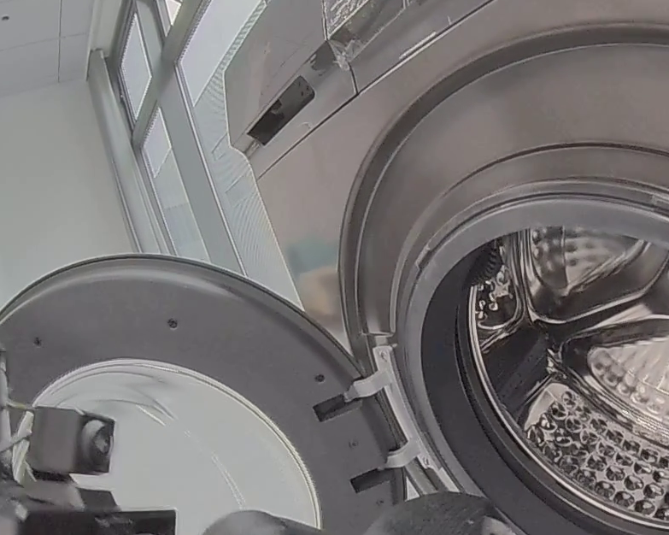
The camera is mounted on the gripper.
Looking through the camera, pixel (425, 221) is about 11.1 inches away.
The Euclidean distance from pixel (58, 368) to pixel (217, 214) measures 98.9 inches.
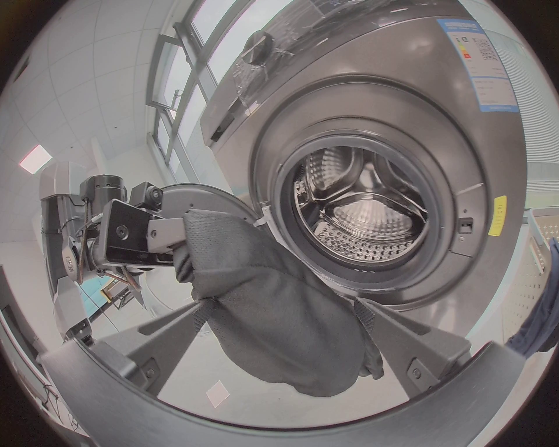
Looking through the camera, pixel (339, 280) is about 13.1 inches away.
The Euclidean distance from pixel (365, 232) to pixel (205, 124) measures 24.4 inches.
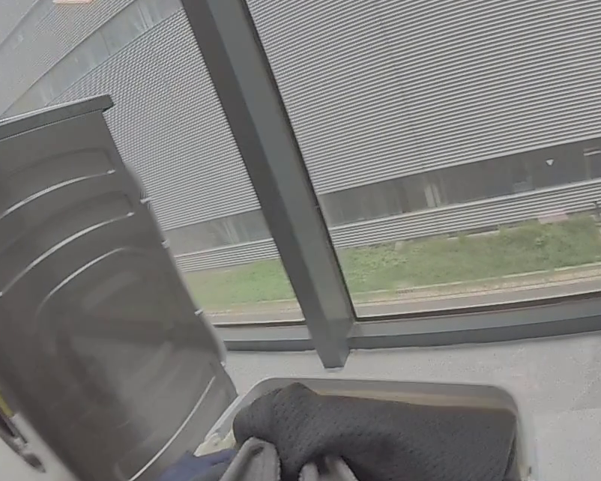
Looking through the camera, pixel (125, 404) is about 22.7 inches away.
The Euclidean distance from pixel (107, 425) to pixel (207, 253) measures 29.8 inches.
